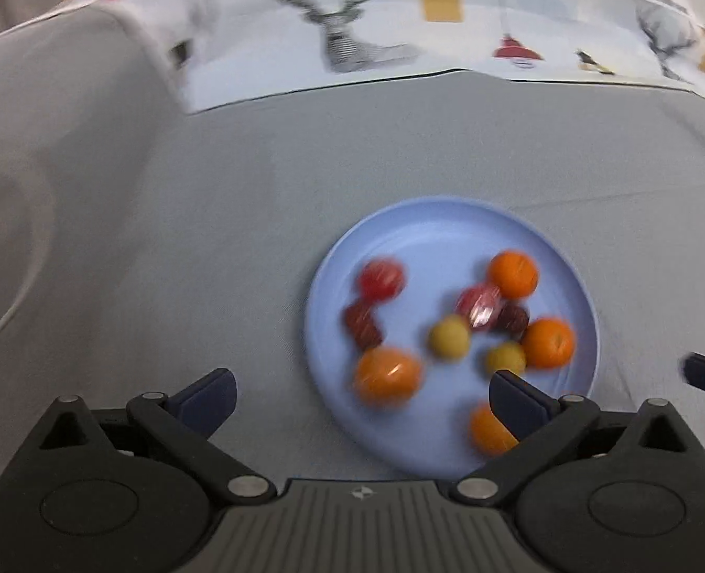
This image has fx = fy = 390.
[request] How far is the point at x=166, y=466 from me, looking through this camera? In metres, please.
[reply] It's about 0.063m away.
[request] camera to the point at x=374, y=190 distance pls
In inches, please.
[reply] It's 12.7in away.
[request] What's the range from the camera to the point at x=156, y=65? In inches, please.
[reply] The point at x=156, y=65 sits about 12.5in away.
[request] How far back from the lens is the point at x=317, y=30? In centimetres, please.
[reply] Its depth is about 42.7cm.
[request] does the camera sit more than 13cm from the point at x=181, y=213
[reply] yes
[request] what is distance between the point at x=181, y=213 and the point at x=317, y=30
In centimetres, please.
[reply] ~31.5cm
